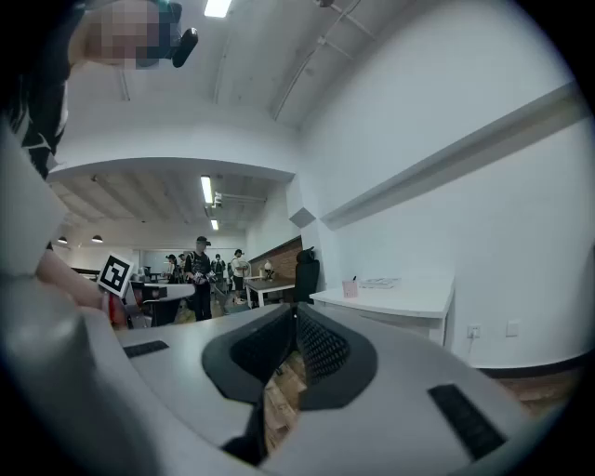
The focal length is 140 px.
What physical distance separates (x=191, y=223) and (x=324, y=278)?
6245 mm

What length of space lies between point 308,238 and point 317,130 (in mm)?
1418

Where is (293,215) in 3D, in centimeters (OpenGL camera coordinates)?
(-5.6, 26.5, -178.4)

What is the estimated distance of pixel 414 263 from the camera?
0.84 meters

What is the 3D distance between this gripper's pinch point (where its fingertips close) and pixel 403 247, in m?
1.15

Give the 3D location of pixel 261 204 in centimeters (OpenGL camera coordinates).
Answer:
(-105.1, 90.2, -398.5)

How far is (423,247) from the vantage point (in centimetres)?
78.5

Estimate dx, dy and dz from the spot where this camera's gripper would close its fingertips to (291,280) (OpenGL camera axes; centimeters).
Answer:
(-10.1, -72.2, -227.2)

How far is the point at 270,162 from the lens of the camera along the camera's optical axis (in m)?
1.61

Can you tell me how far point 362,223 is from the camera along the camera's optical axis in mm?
1261

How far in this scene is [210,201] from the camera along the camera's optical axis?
3391 mm

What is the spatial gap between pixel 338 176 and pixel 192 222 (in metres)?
6.32

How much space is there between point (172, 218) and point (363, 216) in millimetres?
7050

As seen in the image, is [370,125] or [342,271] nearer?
[370,125]

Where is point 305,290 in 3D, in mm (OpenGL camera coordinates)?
(83, -586, -1444)

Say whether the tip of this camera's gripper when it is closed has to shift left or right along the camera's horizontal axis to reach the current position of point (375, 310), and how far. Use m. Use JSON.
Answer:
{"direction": "right", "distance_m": 0.352}

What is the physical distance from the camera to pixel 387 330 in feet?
0.20

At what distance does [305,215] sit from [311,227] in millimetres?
167

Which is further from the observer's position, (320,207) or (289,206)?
(289,206)

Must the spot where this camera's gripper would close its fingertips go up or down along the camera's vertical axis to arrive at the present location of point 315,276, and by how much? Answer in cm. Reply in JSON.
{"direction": "down", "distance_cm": 35.0}

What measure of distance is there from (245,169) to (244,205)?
2831 millimetres

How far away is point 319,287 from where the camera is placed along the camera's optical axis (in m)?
1.53

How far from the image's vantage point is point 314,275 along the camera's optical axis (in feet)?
4.47

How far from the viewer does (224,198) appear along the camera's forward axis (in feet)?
10.99

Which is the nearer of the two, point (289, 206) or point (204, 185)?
point (289, 206)

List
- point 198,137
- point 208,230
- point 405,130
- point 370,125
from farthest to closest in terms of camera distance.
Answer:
1. point 208,230
2. point 198,137
3. point 370,125
4. point 405,130

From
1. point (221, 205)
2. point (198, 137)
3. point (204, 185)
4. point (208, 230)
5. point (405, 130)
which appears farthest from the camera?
point (208, 230)
